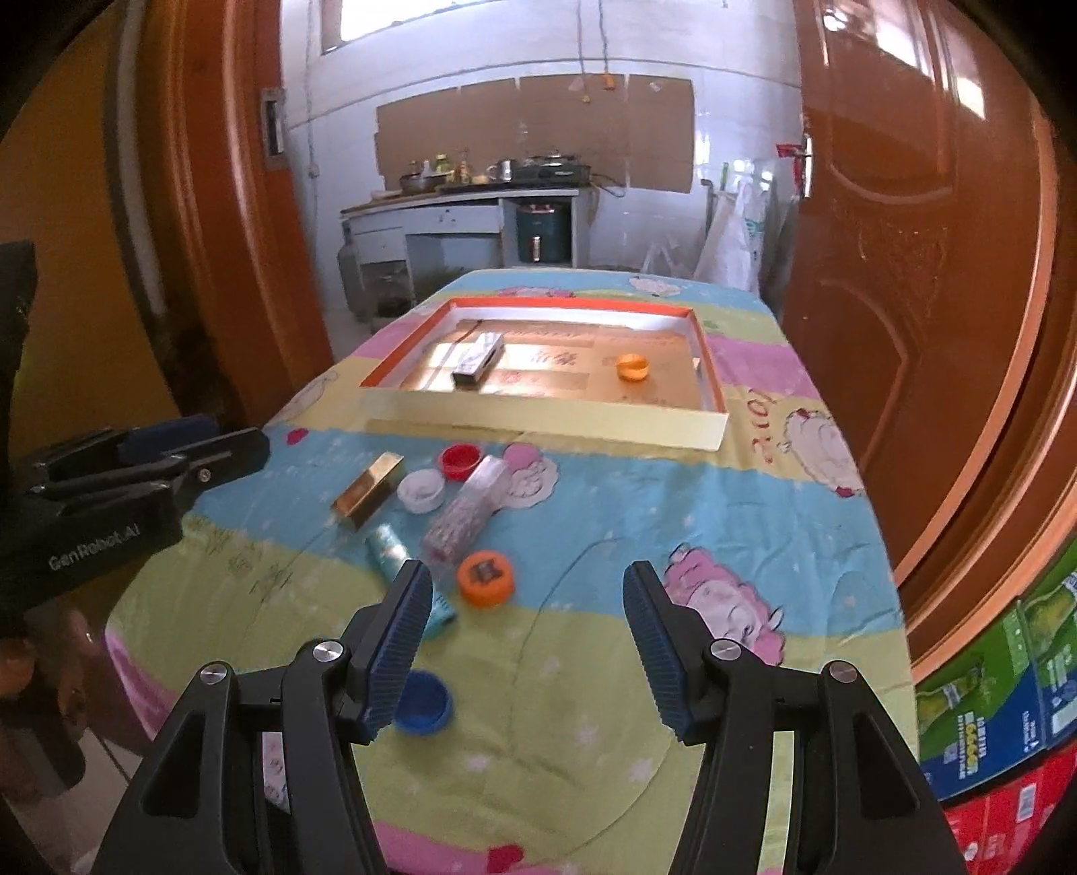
[request] For the orange cap at (484, 578), is its width over 0.6 inches? Answer yes or no.
[reply] Yes.
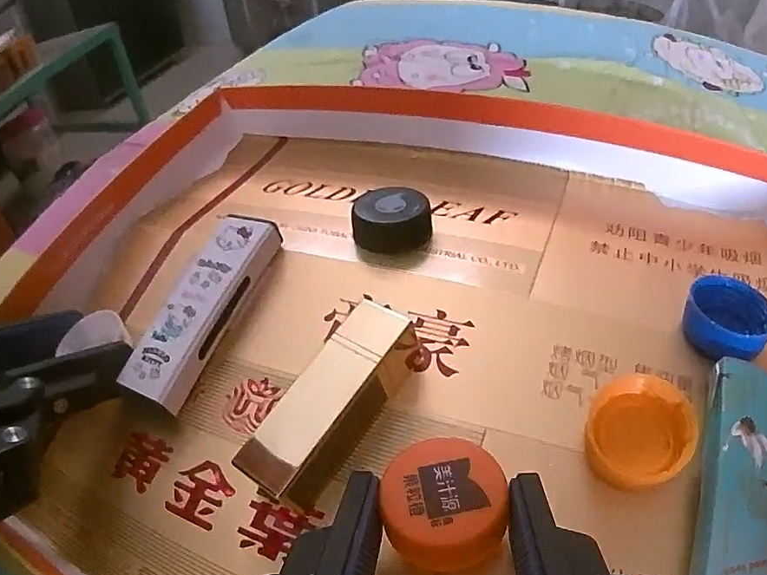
[request] For the gold box at (321, 419), is its width over 0.5 inches? Answer yes or no.
[reply] Yes.
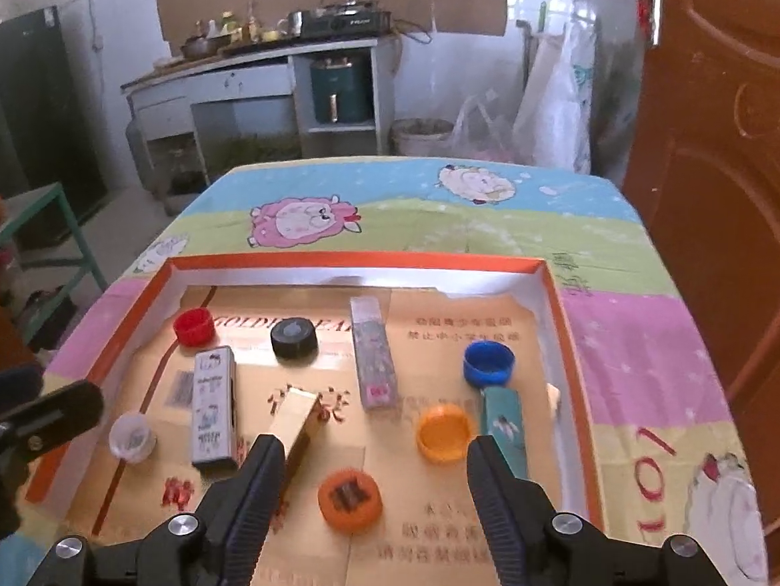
[request] For the black cap at (292, 336), is its width over 0.5 inches? Answer yes or no.
[reply] Yes.
